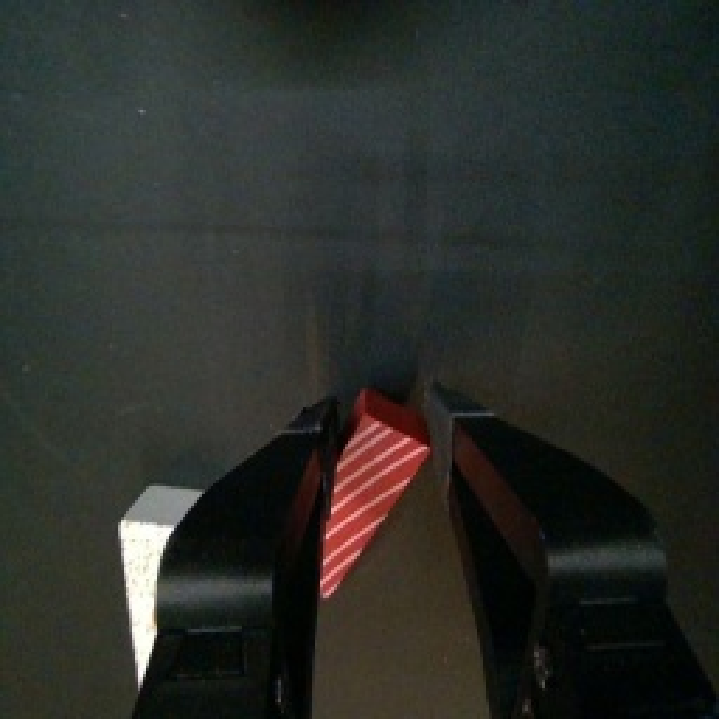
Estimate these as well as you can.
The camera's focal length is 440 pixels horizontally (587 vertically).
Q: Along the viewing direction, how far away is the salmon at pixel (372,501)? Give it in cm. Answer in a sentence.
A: The depth of the salmon at pixel (372,501) is 14.7 centimeters.
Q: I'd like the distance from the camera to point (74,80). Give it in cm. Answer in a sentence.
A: The camera's distance to point (74,80) comes out to 15.7 centimeters.
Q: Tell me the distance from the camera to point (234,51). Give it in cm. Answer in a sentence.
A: Point (234,51) has a depth from the camera of 14.6 centimeters.
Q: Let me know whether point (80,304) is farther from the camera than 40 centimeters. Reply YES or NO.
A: NO.
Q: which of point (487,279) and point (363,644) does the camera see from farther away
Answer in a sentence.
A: From the camera's viewpoint, the farther of point (487,279) and point (363,644) is point (363,644).
